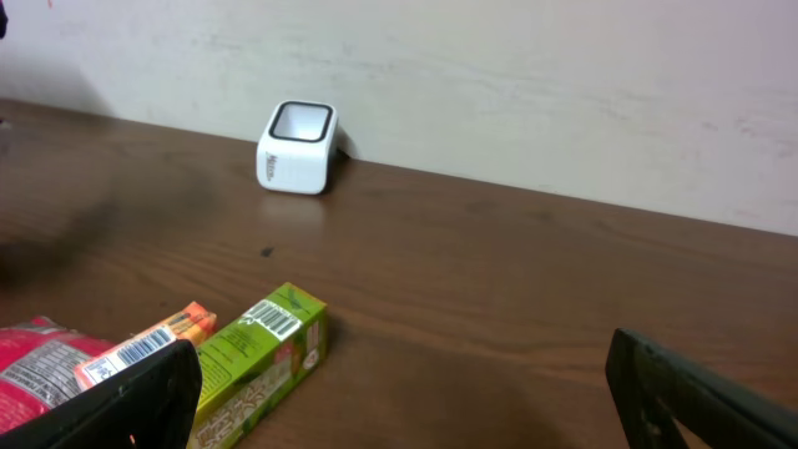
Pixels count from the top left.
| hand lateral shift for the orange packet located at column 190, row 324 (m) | left: 0.12 |
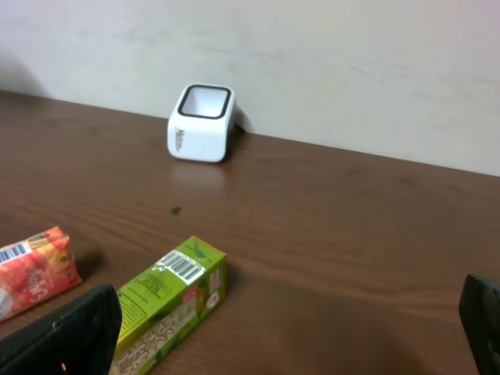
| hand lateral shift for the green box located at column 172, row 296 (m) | left: 0.07 |
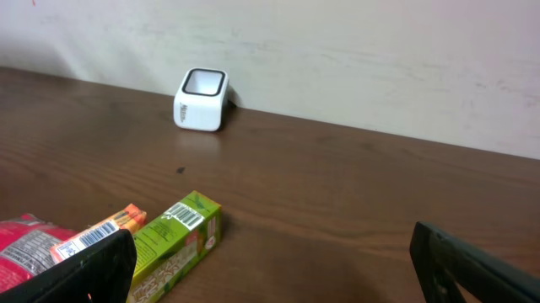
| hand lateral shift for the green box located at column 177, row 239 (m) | left: 0.07 |
